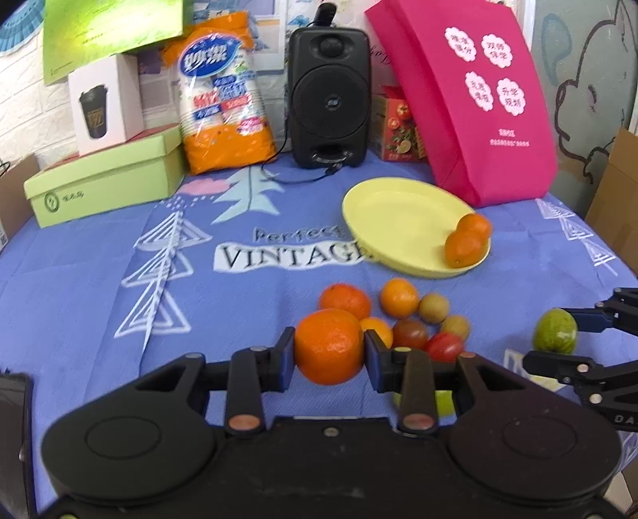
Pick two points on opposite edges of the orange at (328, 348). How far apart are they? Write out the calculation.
Real size ≈ 3.7 cm
Opposite edges: (327, 309), (330, 385)
Apparent size = √((330 - 327)² + (385 - 309)²) = 76 px
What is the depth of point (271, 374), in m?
0.099
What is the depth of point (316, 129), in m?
0.415
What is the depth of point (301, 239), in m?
0.324
